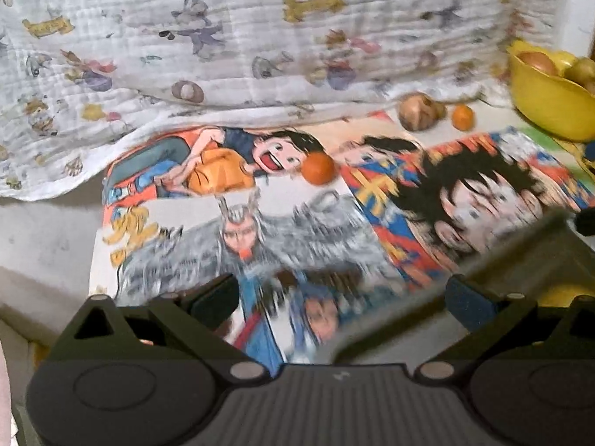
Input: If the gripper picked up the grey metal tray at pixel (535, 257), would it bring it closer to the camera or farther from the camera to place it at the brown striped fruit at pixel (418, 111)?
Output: farther
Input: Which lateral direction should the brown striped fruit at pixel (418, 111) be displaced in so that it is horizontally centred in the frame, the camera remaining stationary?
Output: left
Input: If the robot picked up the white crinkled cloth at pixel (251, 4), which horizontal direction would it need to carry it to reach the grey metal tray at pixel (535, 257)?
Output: right
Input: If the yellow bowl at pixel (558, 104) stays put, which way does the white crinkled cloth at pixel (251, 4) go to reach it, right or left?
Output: right
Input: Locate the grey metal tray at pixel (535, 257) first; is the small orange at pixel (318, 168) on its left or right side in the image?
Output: left
